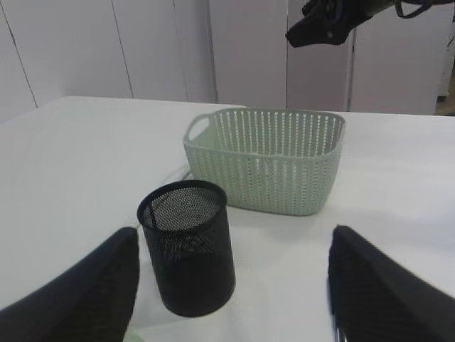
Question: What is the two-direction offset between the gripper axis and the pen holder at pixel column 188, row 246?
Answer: Left: 3.7 cm, then down: 10.5 cm

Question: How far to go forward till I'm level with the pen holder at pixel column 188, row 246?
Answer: Around 15.3 cm

